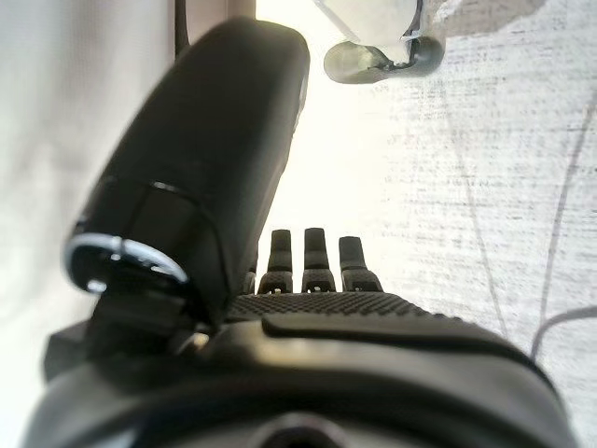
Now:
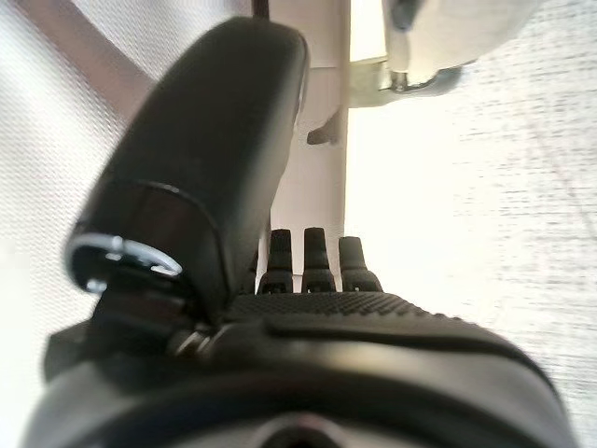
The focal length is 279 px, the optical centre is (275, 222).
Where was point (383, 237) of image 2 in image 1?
[303, 195]
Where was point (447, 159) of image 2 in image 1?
[349, 133]
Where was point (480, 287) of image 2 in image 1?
[369, 239]
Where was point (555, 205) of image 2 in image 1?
[424, 175]
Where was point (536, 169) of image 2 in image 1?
[412, 145]
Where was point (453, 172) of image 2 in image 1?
[353, 144]
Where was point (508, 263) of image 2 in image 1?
[389, 221]
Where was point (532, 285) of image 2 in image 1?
[405, 239]
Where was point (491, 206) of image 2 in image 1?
[378, 174]
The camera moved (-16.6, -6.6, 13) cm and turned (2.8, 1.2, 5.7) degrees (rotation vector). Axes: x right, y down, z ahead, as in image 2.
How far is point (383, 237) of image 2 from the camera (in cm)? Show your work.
Same point in image 1: (303, 195)
Lens distortion: small
With the camera's turn undone = (303, 195) rotated by (-2.8, -1.2, -5.7) degrees = (295, 206)
Parallax in x = 295 - 383 = -88 px
Pixels from centre = 295 - 275 = 20 px
Depth = (focal length × move right - pixels from centre × move ahead) / parallax = (279 × (-16.6) - 20 × 13) / (-88) = (-4631.4 - 260) / (-88) = -4891.4 / (-88) = 55.6 cm
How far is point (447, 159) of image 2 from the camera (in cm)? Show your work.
Same point in image 1: (349, 133)
Lens distortion: small
With the camera's turn undone = (349, 133) rotated by (-2.8, -1.2, -5.7) degrees = (333, 142)
Parallax in x = 333 - 447 = -114 px
Pixels from centre = 333 - 275 = 58 px
Depth = (focal length × move right - pixels from centre × move ahead) / parallax = (279 × (-16.6) - 58 × 13) / (-114) = (-4631.4 - 754) / (-114) = -5385.4 / (-114) = 47.2 cm
